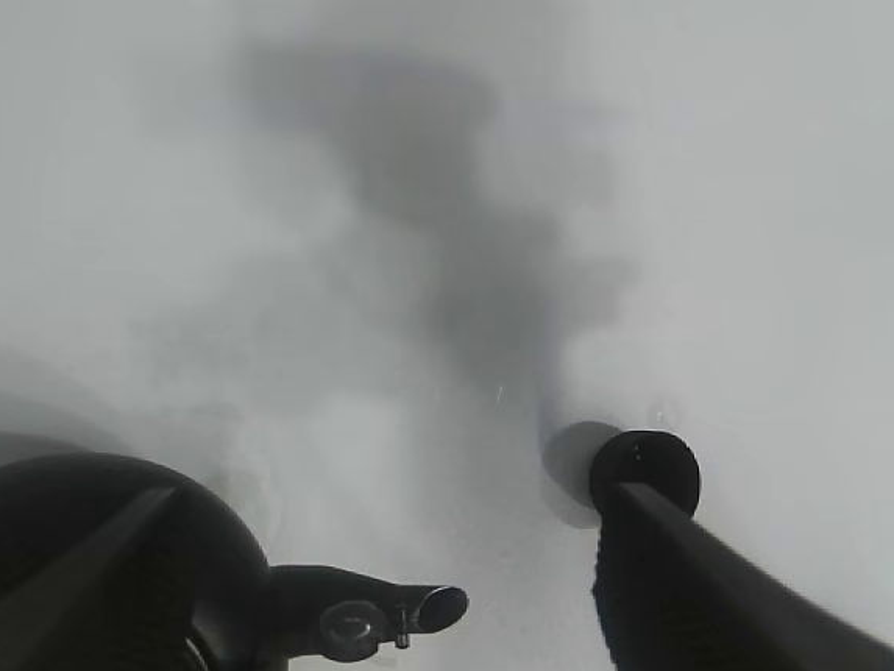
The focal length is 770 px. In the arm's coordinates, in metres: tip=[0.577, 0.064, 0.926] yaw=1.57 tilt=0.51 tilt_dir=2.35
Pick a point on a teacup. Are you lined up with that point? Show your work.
Teacup: pixel (645, 470)
Where the gripper would land: (193, 410)
Offset right in the image ≈ 0.210 m
Offset up in the image ≈ -0.032 m
Image right, in the arm's axes = (cos(yaw), sin(yaw)) = (cos(1.57), sin(1.57)) = (0.001, 1.000)
Image up, in the arm's axes = (-sin(yaw), cos(yaw)) = (-1.000, 0.001)
Move = offset right · image right + offset up · image up = 0.210 · (0.001, 1.000) + (-0.032) · (-1.000, 0.001) = (0.032, 0.210) m
Goal = tip + move = (0.577, 0.064) + (0.032, 0.210) = (0.609, 0.274) m
Length of the move = √(0.032² + 0.210²) = 0.212 m
Lined up (within 0.02 m)? 0.212 ≥ 0.02, so no
